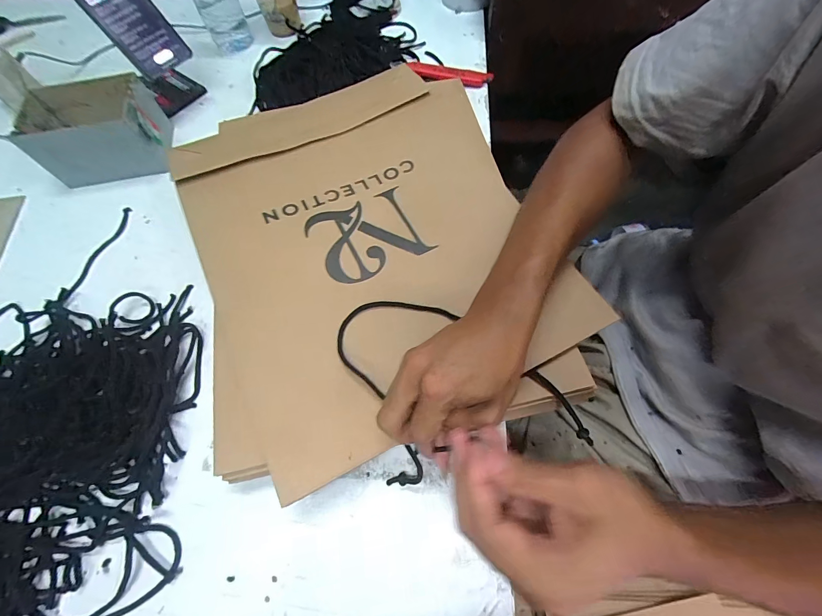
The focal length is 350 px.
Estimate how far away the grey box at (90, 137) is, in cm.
47.8
